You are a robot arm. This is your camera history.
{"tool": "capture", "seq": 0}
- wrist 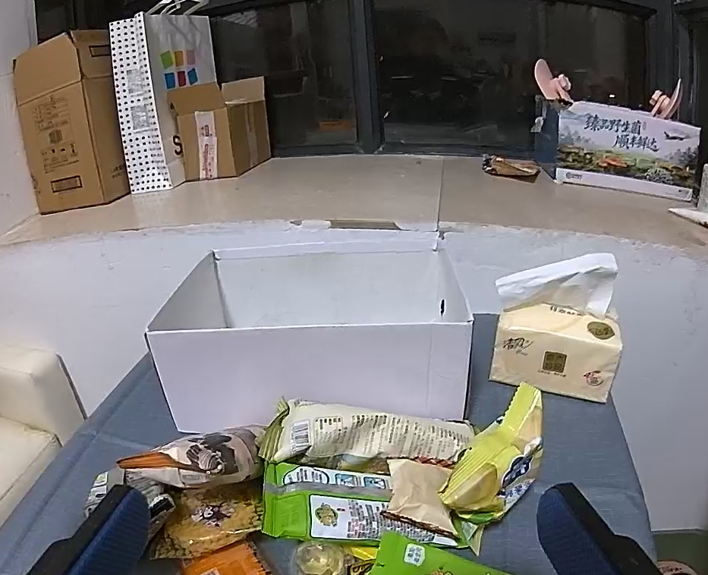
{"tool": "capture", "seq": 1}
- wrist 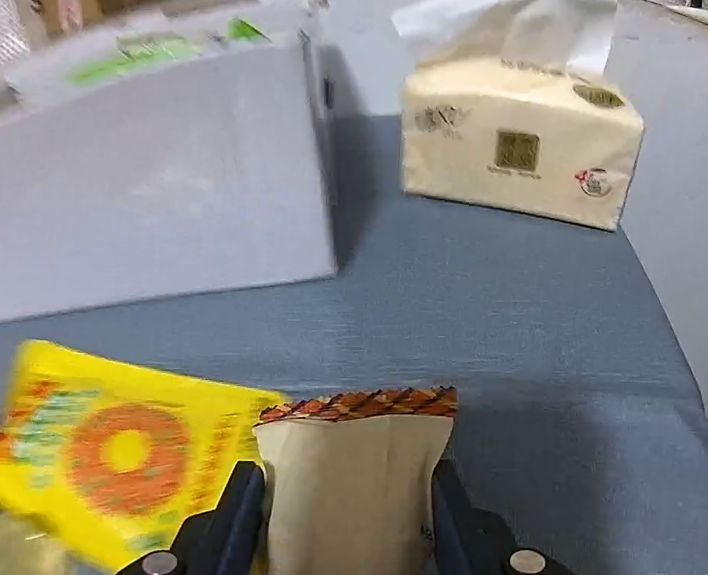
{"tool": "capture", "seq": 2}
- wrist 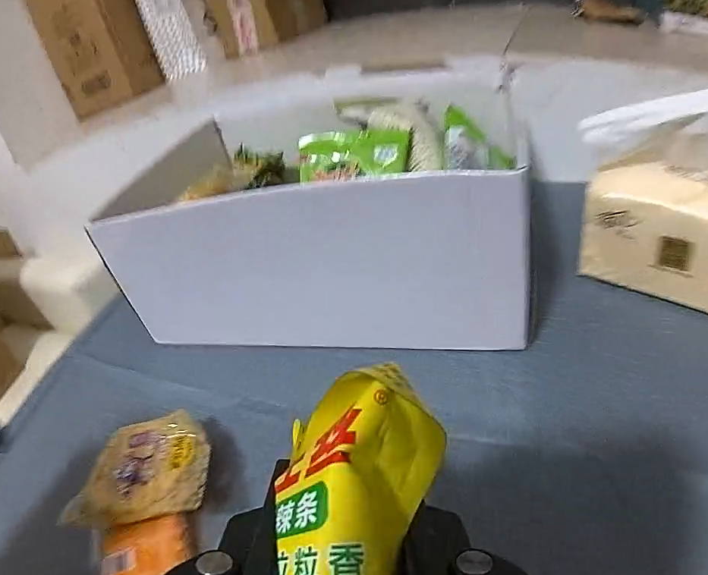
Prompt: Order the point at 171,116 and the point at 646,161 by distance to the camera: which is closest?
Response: the point at 646,161

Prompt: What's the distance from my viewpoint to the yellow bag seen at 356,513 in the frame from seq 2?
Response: 8.0 centimetres

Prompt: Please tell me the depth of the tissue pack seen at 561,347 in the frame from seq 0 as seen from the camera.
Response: 42.7 centimetres

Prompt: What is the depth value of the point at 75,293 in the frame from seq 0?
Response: 75.1 centimetres

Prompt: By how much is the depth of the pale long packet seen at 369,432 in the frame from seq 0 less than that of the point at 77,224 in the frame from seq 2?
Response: 47.0 centimetres

